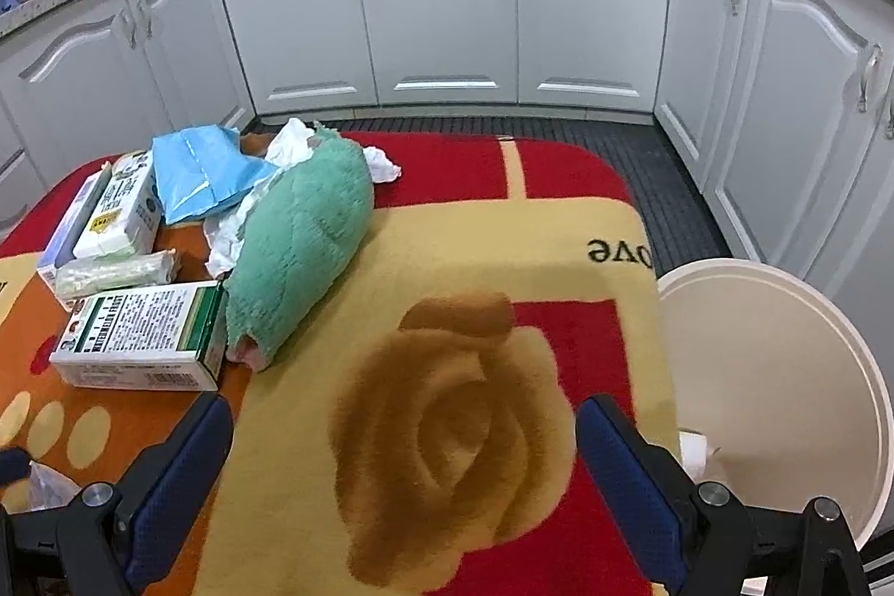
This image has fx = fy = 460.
If the cream bin at x=784, y=364 were pushed a little toward the right edge of the frame, would it get farther from the centre?
A) no
B) yes
Answer:
B)
To drop the cream bin at x=784, y=364 out of the shot soonest, which way should the camera pan, right or left?
A) right
B) left
Answer:
B)
Compared with panning right, does panning the camera left carry less or more chance of the green plush cloth at x=306, y=239 blocking the middle of the view?
A) more
B) less
Answer:
A)
After spinning the image half a turn, is the green plush cloth at x=306, y=239 on the right-hand side?
A) yes
B) no
Answer:
A)
